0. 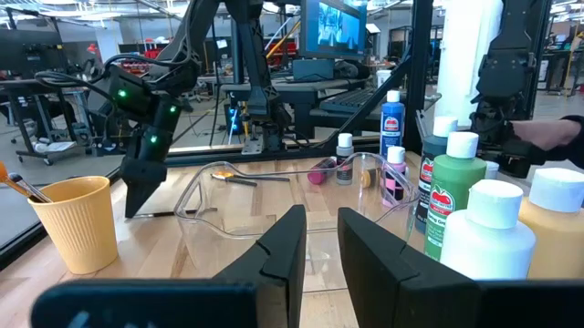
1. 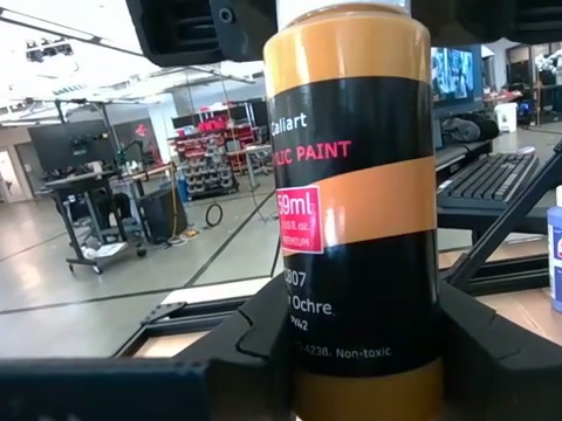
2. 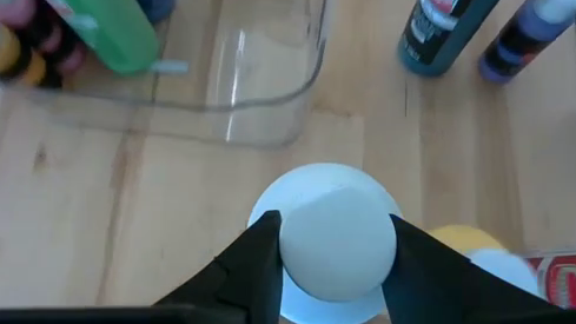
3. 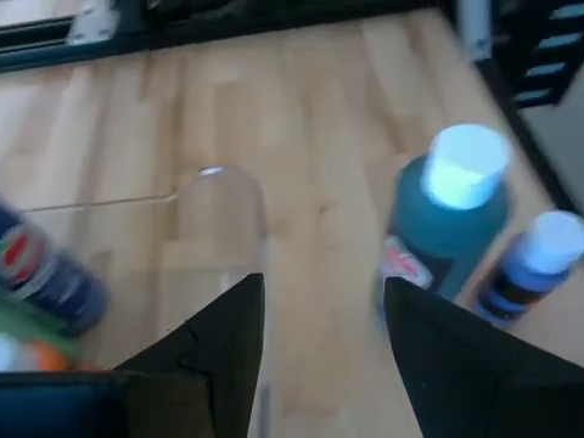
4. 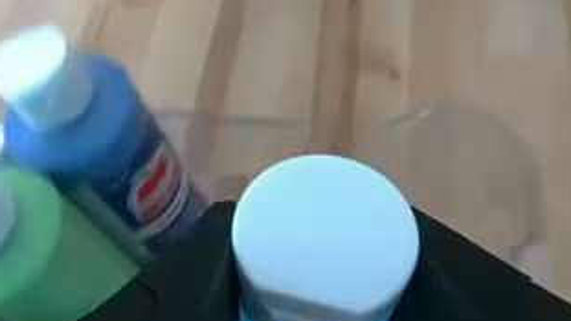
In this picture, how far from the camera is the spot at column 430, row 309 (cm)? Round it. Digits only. 8
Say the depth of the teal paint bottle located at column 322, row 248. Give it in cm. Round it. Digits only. 9
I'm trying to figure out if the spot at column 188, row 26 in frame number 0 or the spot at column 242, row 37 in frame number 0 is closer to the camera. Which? spot at column 188, row 26 in frame number 0
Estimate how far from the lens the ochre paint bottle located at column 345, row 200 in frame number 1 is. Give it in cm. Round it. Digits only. 7
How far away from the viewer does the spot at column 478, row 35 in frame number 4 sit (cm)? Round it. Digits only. 37
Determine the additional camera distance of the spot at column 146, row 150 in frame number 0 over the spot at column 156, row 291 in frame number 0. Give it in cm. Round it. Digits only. 38
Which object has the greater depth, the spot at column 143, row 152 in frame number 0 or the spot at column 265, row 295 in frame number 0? spot at column 143, row 152 in frame number 0
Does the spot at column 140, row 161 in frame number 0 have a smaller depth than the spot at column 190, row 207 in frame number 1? Yes
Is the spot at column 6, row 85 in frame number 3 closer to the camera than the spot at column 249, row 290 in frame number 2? No
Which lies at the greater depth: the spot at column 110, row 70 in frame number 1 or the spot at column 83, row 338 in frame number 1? spot at column 110, row 70 in frame number 1
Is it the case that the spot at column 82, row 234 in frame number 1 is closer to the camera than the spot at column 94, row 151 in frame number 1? No
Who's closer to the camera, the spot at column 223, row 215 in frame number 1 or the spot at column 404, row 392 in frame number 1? spot at column 404, row 392 in frame number 1
